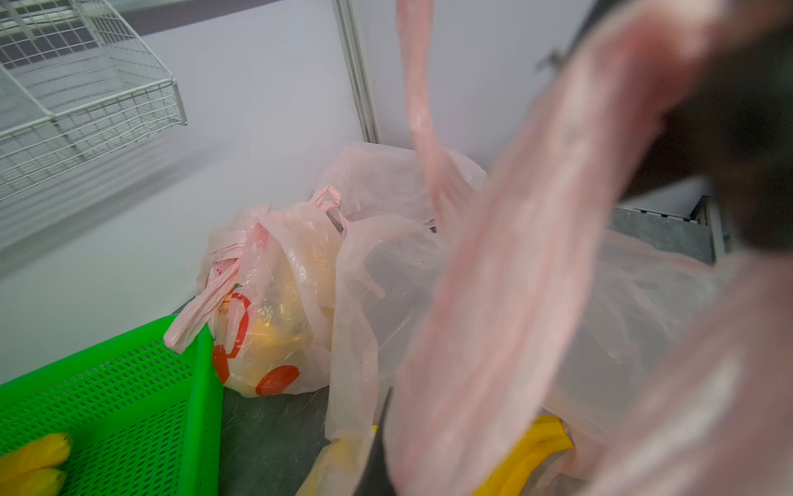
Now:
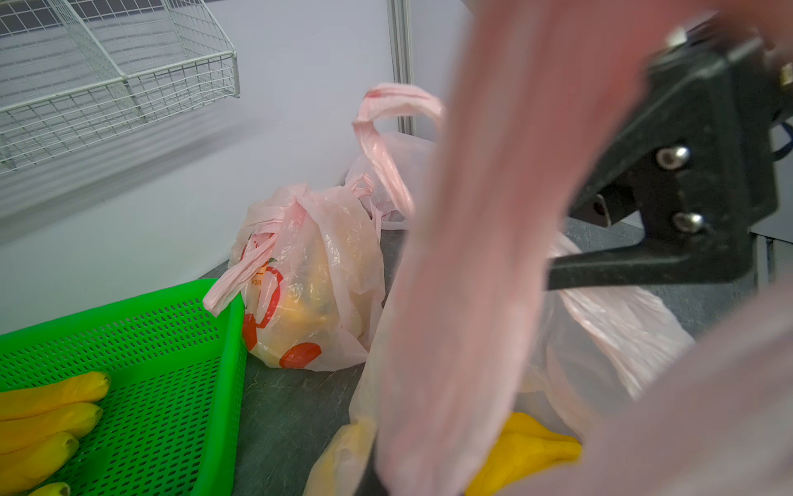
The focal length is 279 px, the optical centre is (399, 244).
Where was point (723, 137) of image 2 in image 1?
moved
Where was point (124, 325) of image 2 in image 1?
[85, 378]
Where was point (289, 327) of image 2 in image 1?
[262, 353]
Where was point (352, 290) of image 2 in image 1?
[323, 305]
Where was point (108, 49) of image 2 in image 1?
[36, 91]
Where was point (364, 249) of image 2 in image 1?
[333, 261]
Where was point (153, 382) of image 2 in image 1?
[124, 434]
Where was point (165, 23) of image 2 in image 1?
[101, 59]
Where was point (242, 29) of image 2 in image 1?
[186, 57]
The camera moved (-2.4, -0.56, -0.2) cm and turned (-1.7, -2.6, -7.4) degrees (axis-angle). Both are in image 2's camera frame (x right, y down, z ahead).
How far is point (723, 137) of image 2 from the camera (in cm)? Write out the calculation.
In image 1: it moved, so can't triangulate
Depth by eye ≈ 6.3 cm
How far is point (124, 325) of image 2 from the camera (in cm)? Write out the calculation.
In image 1: (85, 378)
Lens distortion: small, but non-square pixels can throw off triangulation
Depth by eye ≈ 34.5 cm
